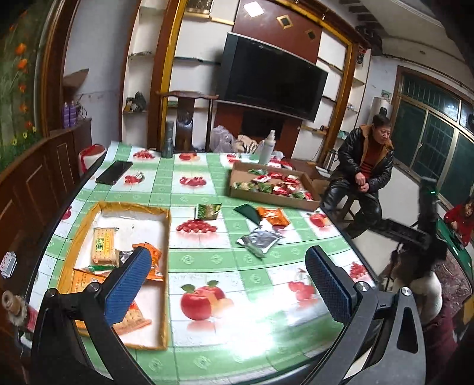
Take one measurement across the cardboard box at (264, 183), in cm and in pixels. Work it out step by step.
Physical size ~ 32.9 cm
Endpoints: (229, 178), (321, 193)
Size in the image = sqrt((321 - 229)**2 + (193 - 178)**2) = 93 px
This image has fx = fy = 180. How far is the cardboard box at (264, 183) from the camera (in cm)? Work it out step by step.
Depth = focal length * physical size / size in the image = 180 * 32.9 / 93 = 63.7 cm
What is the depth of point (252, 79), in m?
1.462
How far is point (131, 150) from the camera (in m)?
0.671
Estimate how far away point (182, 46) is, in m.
1.214
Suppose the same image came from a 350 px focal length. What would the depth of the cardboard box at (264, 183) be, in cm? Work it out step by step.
Depth = focal length * physical size / size in the image = 350 * 32.9 / 93 = 123.8 cm
